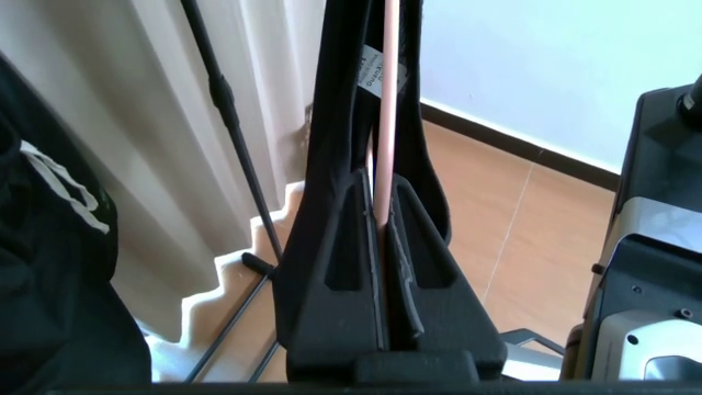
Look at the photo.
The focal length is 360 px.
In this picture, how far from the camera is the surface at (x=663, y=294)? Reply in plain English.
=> Roughly 1.1 feet.
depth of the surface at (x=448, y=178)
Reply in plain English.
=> Looks like 4.8 feet.
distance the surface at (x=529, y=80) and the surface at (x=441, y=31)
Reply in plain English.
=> I'd say 1.2 feet.
